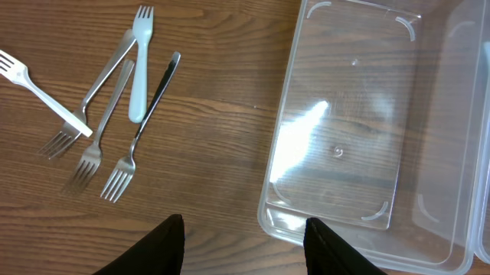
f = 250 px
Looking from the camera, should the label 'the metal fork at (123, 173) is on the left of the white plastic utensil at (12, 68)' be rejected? yes
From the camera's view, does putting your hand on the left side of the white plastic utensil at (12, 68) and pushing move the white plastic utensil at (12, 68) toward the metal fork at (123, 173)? yes
